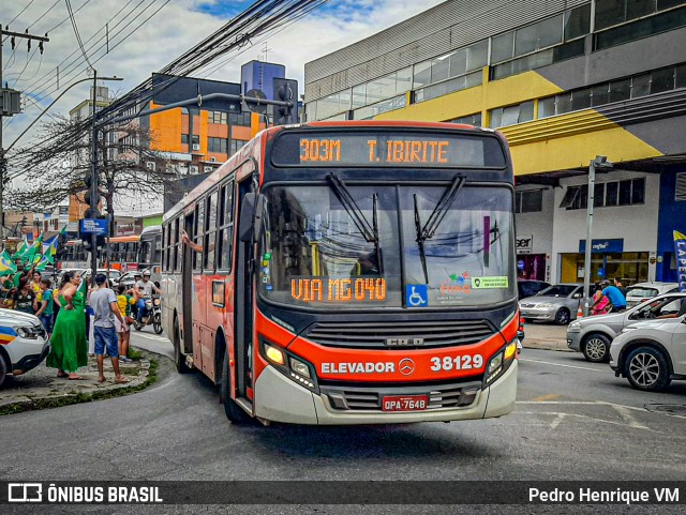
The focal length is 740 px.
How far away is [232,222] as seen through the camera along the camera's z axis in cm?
816

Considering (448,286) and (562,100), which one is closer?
(448,286)

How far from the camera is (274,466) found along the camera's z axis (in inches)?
257

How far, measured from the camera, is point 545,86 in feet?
106

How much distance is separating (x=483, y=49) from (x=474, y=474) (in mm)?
32073

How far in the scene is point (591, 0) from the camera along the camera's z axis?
99.6 feet

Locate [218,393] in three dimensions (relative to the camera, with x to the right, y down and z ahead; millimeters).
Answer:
(-1845, 2011, 10938)

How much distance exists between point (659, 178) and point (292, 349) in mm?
27069

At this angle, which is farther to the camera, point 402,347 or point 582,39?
point 582,39

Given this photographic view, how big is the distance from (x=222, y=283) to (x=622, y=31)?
25.7m

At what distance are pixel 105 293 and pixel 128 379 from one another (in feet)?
5.22

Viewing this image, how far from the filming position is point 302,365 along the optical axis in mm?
6426

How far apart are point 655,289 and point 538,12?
49.2ft

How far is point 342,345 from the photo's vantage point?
6391mm

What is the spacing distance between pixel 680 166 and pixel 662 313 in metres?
17.8

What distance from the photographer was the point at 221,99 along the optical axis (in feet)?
59.8

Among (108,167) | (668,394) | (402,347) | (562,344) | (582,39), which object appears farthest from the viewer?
(108,167)

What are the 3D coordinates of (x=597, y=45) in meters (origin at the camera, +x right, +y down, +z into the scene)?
(10.33, -8.61, 30.05)

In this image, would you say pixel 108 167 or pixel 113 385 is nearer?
pixel 113 385

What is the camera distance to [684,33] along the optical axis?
26594 mm

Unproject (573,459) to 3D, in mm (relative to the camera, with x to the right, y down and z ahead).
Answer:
(2138, 1875, 6852)

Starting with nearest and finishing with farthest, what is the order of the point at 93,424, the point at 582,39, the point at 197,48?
the point at 93,424, the point at 197,48, the point at 582,39

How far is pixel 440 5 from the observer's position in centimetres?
3803
